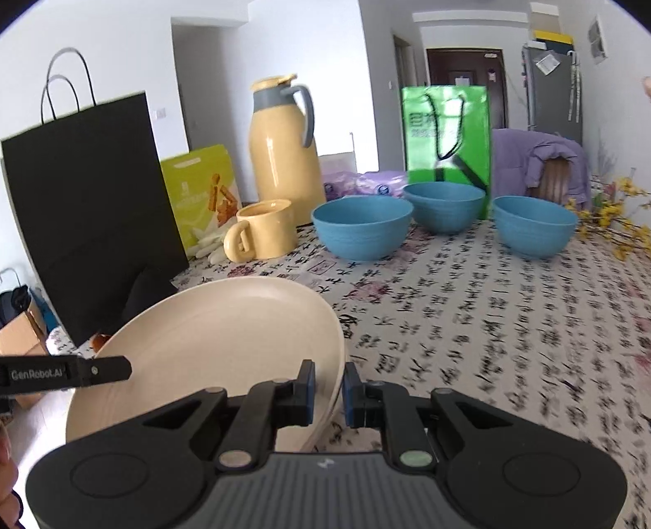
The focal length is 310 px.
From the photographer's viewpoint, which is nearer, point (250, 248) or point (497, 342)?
point (497, 342)

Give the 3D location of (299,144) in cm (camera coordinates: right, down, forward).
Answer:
(-5.1, -23.3, 56.5)

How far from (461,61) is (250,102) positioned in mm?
3184

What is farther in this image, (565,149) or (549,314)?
(565,149)

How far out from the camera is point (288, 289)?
0.20 meters

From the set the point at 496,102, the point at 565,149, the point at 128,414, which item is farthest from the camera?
the point at 496,102

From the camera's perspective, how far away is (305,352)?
0.17 meters

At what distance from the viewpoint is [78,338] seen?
1.099 feet

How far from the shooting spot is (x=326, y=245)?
0.44 m

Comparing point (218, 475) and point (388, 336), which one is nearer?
point (218, 475)

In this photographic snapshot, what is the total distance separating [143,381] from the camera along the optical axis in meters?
0.18

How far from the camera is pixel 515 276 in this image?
0.36 metres

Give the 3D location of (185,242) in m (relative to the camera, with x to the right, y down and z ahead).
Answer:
(-0.262, -0.046, 0.536)

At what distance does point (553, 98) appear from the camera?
6.512 feet

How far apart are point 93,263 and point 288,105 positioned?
447 mm

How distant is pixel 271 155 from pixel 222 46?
3725mm

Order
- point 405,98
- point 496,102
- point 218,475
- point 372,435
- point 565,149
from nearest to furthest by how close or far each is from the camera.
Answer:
point 218,475 → point 372,435 → point 405,98 → point 565,149 → point 496,102

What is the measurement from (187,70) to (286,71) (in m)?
1.73

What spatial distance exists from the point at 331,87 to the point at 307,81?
28.1cm

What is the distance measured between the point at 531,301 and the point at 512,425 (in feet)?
1.05

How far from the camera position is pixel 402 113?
322.8 centimetres

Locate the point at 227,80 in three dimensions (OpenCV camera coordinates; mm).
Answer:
(-1203, -2329, 3207)

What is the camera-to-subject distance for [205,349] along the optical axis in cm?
20.2
